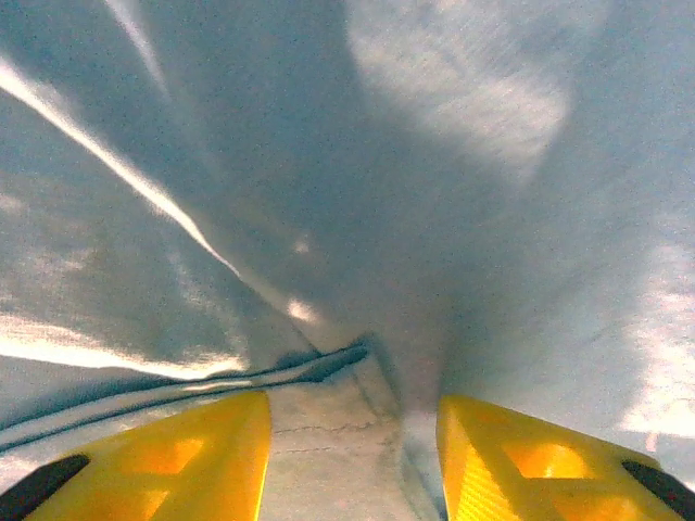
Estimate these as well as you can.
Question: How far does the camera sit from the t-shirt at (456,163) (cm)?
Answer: 7.0

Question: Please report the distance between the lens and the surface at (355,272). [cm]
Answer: 8.0

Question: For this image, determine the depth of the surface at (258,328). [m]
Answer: 0.086

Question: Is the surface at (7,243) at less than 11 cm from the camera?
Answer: yes

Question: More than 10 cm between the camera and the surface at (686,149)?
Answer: no

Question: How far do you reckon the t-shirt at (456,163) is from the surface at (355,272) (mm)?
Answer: 27

